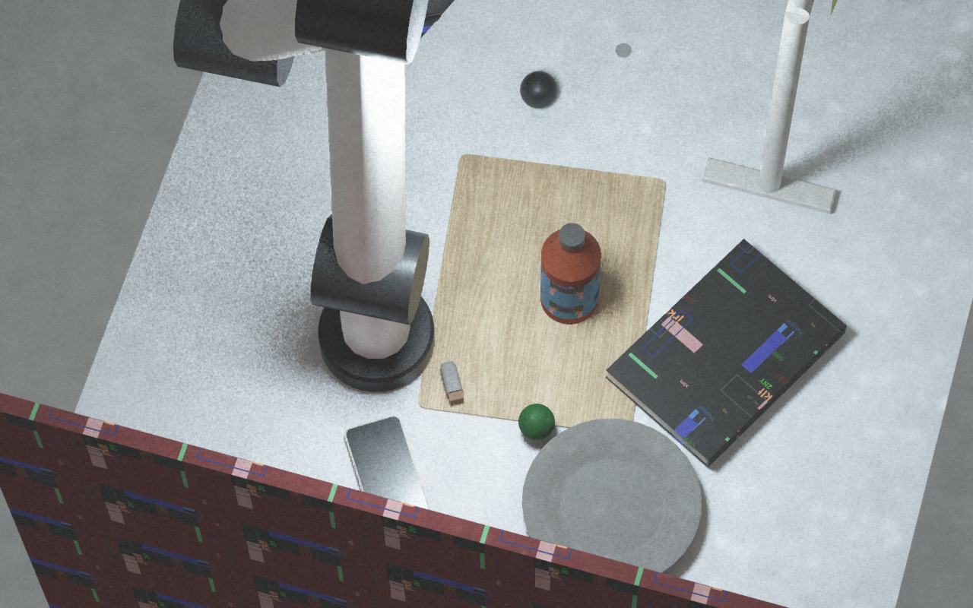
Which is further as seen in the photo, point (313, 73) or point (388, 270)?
point (313, 73)

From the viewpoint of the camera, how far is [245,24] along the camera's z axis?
3153mm

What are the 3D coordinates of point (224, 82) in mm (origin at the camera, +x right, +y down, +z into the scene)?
(-324, -274, 3783)

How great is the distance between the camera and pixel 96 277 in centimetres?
464.0

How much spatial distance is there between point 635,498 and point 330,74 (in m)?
0.718

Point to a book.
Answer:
(725, 352)

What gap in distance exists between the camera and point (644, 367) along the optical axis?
3.589 metres

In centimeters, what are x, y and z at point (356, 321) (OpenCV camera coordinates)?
(-14.8, 2.0, 349.8)

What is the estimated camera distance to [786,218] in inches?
145.58

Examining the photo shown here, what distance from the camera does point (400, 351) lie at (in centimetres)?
358.6

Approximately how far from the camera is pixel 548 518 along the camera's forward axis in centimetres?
352.5

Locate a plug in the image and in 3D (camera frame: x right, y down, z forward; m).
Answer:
(451, 382), at (-0.041, 0.092, 3.589)

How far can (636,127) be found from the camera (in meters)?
3.752

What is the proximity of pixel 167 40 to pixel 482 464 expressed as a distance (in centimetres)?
147.2

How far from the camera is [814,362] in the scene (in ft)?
11.853

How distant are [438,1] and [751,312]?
54.3cm

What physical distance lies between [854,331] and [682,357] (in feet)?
0.697

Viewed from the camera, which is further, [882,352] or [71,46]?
[71,46]

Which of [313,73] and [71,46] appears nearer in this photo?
[313,73]
